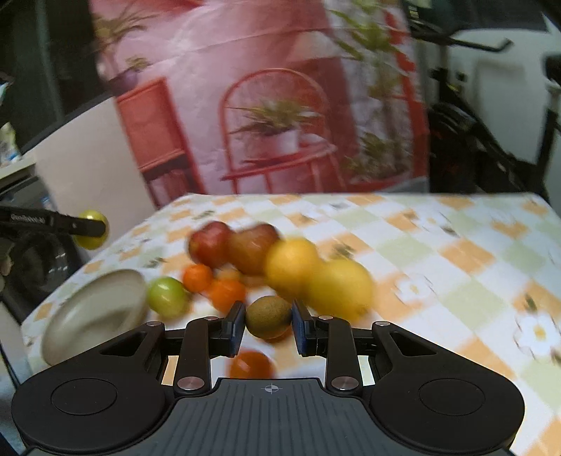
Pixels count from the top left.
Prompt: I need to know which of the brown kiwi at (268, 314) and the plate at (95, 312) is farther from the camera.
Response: the plate

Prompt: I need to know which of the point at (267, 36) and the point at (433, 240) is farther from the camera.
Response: the point at (267, 36)

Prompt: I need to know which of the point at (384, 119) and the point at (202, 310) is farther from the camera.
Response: the point at (384, 119)

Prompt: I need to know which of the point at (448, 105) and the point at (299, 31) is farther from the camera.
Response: the point at (448, 105)

